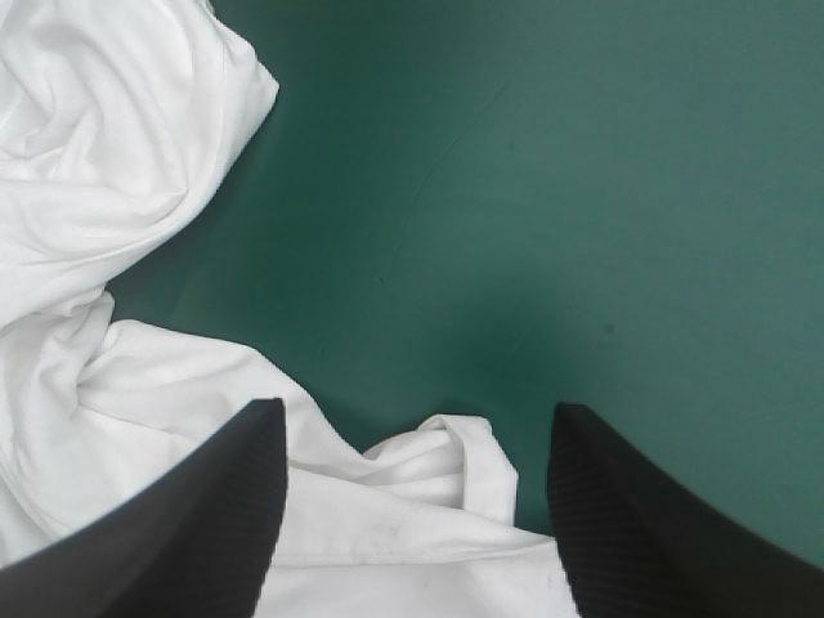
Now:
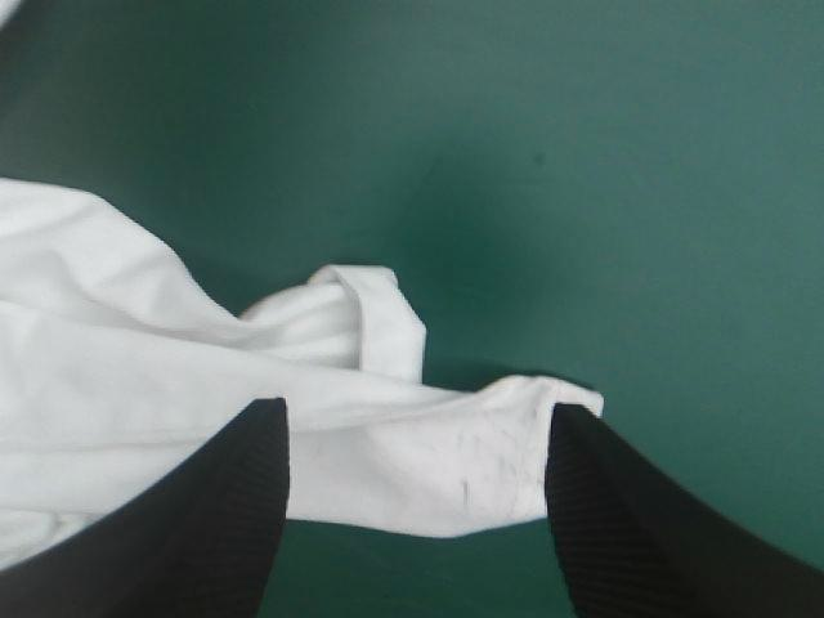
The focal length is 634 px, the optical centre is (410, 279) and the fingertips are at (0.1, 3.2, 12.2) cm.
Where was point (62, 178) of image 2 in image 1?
[227, 333]
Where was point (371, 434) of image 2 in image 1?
[472, 570]
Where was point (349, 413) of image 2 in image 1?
[454, 549]
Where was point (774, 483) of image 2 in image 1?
out of view
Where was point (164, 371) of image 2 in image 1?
[301, 500]
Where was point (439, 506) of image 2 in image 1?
out of view
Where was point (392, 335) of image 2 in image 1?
[489, 479]
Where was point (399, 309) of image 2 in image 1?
[495, 455]
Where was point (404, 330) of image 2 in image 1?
[499, 475]
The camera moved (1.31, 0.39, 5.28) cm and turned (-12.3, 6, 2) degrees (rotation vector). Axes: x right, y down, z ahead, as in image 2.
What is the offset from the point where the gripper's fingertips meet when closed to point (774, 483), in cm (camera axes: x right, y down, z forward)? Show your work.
In image 1: out of view, so can't triangulate
Depth by eye ≈ 23.5 cm
Right of the camera ≈ 13.3 cm
Down from the camera ≈ 7.5 cm
From the fingertips = (right, down, depth) − fingertips = (13.3, 7.5, 23.5) − (0.1, 3.2, 12.2) = (13.2, 4.3, 11.3) cm
Is that point where the fingertips would close? no
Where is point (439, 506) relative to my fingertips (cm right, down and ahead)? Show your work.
In image 1: out of view, so can't triangulate
Depth by eye ≈ 23.1 cm
Right of the camera = (x − centre x) × depth / focal length = (439 − 410) × 23.1 / 634 = 1.1 cm
Down from the camera = (y − centre y) × depth / focal length = (506 − 279) × 23.1 / 634 = 8.3 cm
From the fingertips = (right, down, depth) − fingertips = (1.1, 8.3, 23.1) − (0.1, 3.2, 12.2) = (1.0, 5.1, 10.9) cm
Is that point where the fingertips would close? no
